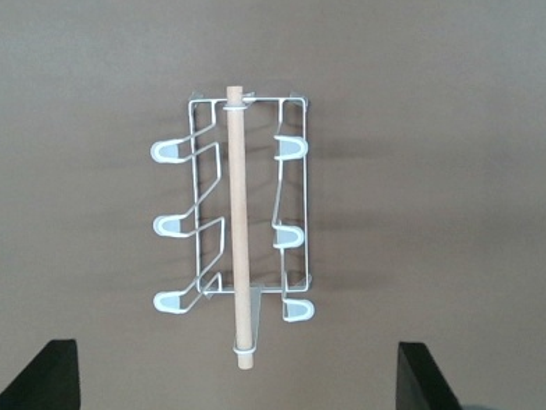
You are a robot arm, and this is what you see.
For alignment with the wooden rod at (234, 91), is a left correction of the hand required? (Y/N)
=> Y.
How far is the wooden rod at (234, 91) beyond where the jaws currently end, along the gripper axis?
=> Around 11.4 inches forward.
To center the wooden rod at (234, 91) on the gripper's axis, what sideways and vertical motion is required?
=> The gripper should go 0.8 inches left and 4.0 inches up.
